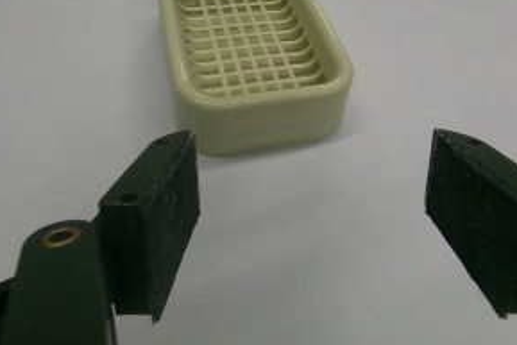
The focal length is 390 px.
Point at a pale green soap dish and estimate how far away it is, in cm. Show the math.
Position in the image: (262, 67)
Edge pixels: (170, 62), (336, 40)
Size in the image = sqrt((336 - 170)^2 + (62 - 40)^2) = 167 px
Actual size: about 8.3 cm
Distance = focal length * actual size / size in the image = 390 * 8.3 / 167 = 19.4 cm
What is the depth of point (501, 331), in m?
0.147
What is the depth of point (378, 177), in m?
0.186
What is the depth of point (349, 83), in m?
0.180
